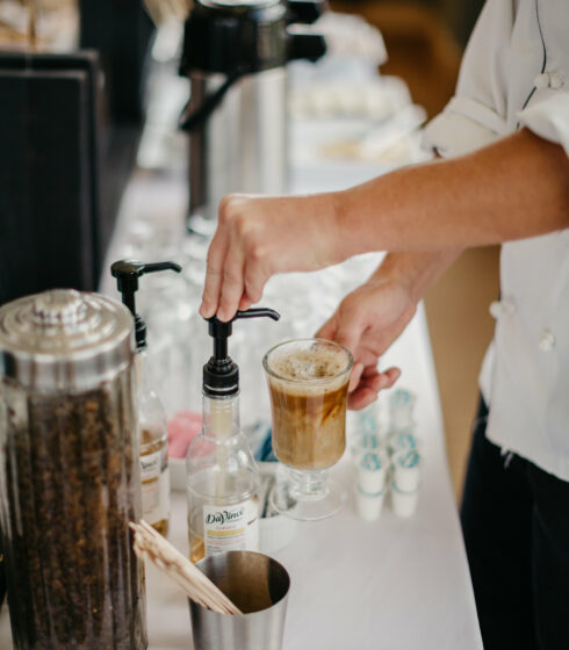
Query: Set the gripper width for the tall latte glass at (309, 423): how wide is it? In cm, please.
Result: approx. 6.3 centimeters
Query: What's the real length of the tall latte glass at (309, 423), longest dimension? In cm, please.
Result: approx. 16.1 centimeters
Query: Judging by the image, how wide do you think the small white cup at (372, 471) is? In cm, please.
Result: approx. 2.9 centimeters
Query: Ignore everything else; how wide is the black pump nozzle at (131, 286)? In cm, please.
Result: approx. 5.6 centimeters
